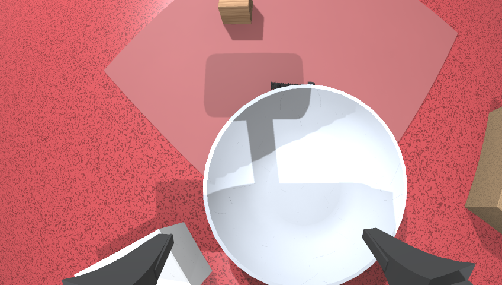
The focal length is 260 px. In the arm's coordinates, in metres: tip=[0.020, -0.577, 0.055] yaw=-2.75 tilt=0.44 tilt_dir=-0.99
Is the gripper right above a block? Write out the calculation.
Block: pixel (178, 263)
Spot straight below the gripper: (272, 223)
Offset right in the image ~ -0.064 m
Offset up in the image ~ -0.024 m
Image right, in the arm's axes = (cos(yaw), sin(yaw)) = (cos(-2.75), sin(-2.75)) = (-0.924, -0.382)
Image up, in the arm's axes = (-sin(yaw), cos(yaw)) = (0.382, -0.924)
Move = offset right * image right + offset up * image up = -0.064 * (-0.924, -0.382) + (-0.024) * (0.382, -0.924) = (0.050, 0.047) m
Goal = tip + move = (0.020, -0.577) + (0.050, 0.047) = (0.070, -0.530) m
Distance to move = sqrt(0.050**2 + 0.047**2) = 0.069 m
Lined up (within 0.02 m)? 0.069 >= 0.02, so no
